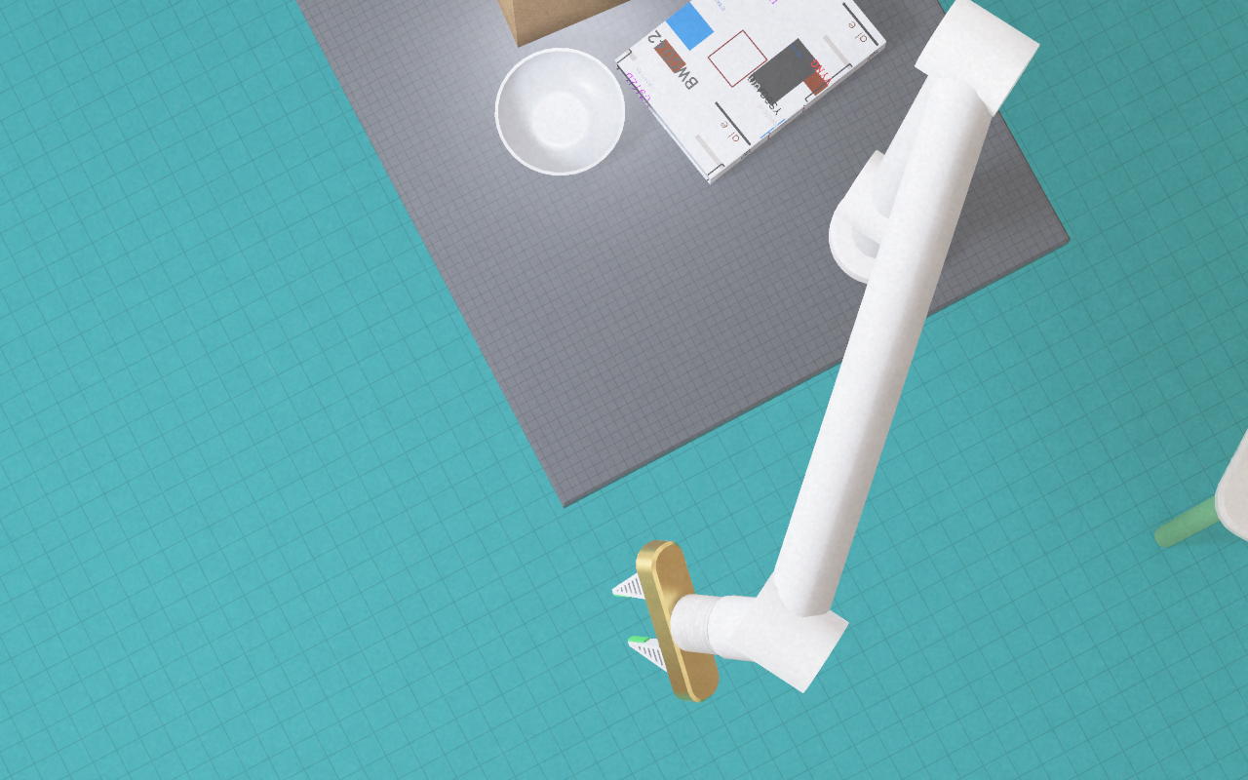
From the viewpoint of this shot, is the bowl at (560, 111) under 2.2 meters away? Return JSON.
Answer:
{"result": false}
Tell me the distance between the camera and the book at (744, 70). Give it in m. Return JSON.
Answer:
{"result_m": 3.32}
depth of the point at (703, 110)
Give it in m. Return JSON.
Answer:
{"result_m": 3.31}
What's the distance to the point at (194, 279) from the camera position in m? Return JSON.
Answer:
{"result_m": 4.25}
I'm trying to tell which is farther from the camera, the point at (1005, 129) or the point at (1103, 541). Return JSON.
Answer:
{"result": "point at (1103, 541)"}
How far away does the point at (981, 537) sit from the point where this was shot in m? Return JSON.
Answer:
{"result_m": 4.21}
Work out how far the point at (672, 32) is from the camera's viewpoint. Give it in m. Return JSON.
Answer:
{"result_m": 3.32}
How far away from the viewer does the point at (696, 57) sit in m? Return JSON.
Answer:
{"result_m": 3.32}
